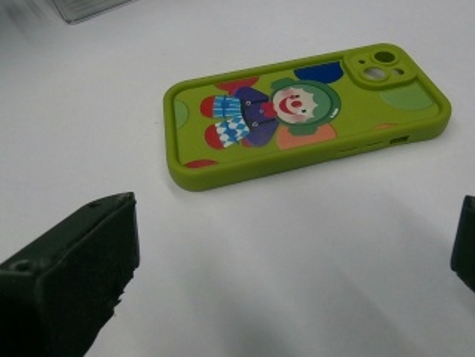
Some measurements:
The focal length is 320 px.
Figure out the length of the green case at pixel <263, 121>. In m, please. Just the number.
0.149
